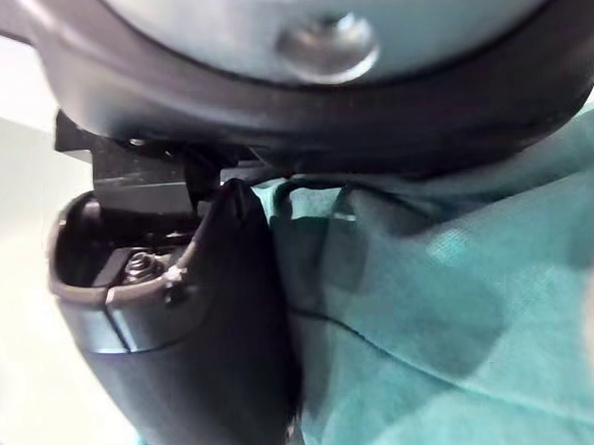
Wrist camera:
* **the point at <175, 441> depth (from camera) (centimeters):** 6.6
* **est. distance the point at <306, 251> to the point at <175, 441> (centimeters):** 5.3
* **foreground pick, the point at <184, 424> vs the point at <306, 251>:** point at <184, 424>
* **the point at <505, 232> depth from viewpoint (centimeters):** 6.5
